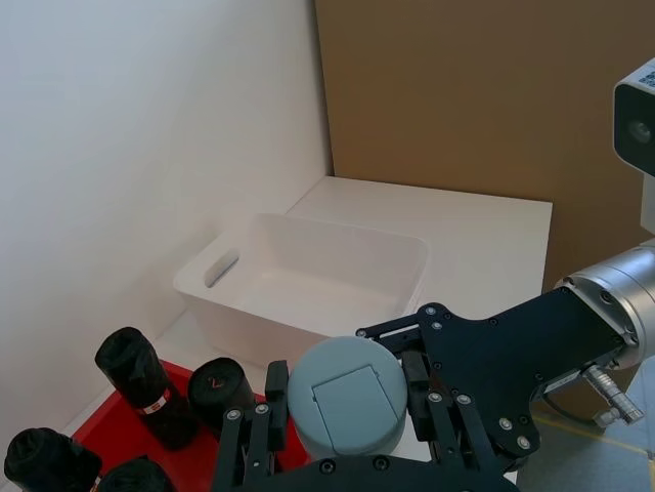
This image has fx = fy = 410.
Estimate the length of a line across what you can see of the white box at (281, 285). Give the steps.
Actual size ~ 28.9 cm
Endpoints: (198, 322), (399, 234)
Size in the image = sqrt((399 - 198)**2 + (322 - 234)**2) = 219 px
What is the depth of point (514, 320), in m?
0.219
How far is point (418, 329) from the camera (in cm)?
22.8
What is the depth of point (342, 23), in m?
0.771
